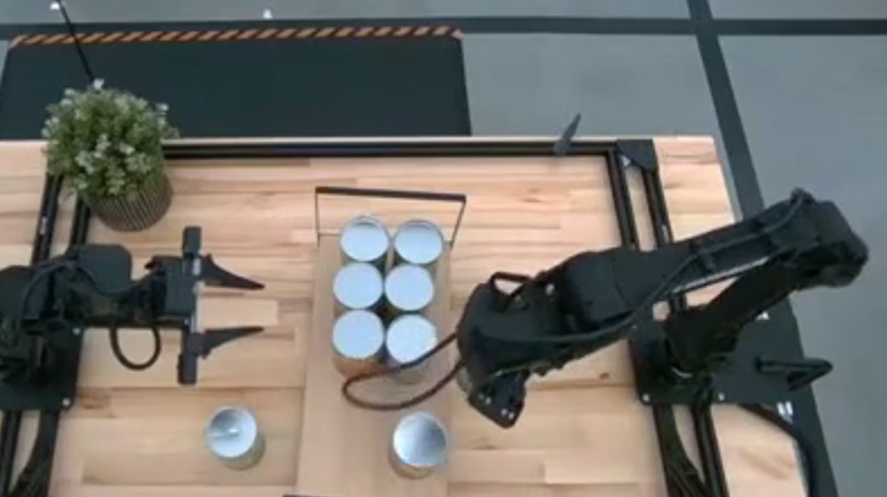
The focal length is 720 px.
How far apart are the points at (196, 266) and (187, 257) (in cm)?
1.5
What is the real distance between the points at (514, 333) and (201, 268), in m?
0.378
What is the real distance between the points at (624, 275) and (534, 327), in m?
0.091
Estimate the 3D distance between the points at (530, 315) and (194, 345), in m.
0.376
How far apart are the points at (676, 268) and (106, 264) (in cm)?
54.4
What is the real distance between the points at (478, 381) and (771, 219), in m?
0.316
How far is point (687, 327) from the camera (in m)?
0.894
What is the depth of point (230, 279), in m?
0.846
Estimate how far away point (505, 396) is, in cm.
75.5
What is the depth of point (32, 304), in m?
0.775
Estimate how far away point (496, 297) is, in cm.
76.8
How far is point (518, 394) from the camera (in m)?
0.758
